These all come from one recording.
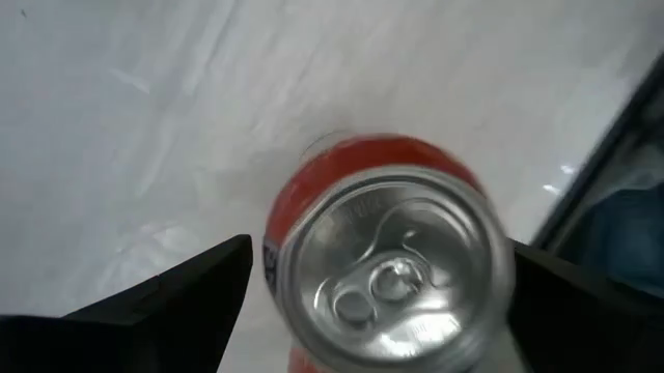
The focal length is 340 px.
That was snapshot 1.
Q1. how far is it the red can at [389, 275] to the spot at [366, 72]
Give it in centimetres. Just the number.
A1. 14.7

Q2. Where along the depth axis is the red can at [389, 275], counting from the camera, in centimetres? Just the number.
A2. 6.7

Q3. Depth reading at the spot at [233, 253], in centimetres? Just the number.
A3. 9.0

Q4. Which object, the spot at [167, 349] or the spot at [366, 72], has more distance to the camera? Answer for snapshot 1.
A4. spot at [366, 72]

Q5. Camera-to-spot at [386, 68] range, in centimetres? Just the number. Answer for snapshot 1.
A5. 18.8

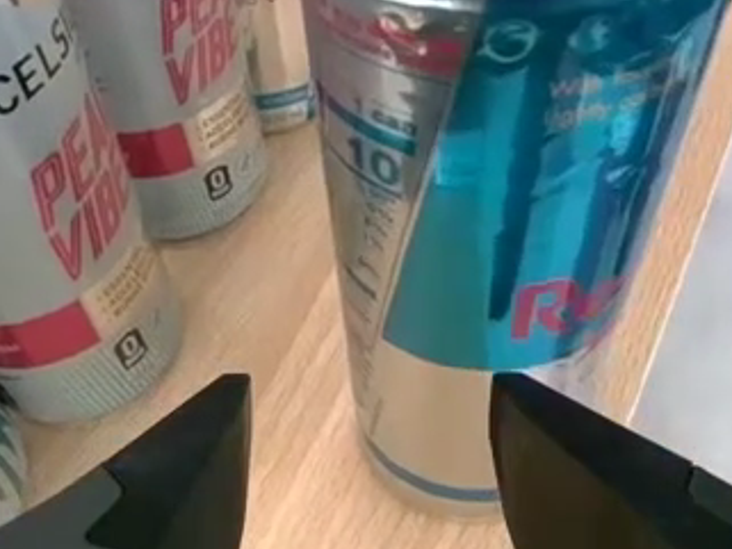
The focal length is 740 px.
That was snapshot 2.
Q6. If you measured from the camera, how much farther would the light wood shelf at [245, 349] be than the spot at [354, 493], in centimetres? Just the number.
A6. 2.7

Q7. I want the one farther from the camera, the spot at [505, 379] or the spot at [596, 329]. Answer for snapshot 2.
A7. spot at [596, 329]

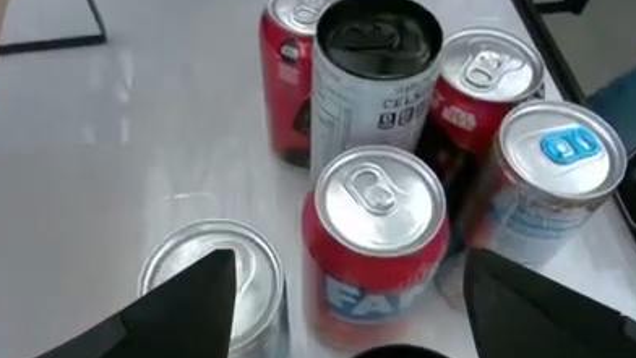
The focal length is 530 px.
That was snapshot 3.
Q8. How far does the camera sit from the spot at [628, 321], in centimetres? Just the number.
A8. 7.4

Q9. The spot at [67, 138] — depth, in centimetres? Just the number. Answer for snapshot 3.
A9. 38.6

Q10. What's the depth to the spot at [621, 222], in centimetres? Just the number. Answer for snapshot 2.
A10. 10.8

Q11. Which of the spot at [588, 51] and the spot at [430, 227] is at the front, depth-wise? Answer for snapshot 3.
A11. spot at [430, 227]

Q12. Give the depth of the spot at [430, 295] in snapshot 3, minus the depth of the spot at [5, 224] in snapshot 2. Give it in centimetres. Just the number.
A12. 19.5

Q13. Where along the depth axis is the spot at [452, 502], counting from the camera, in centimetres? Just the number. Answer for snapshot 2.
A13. 16.6

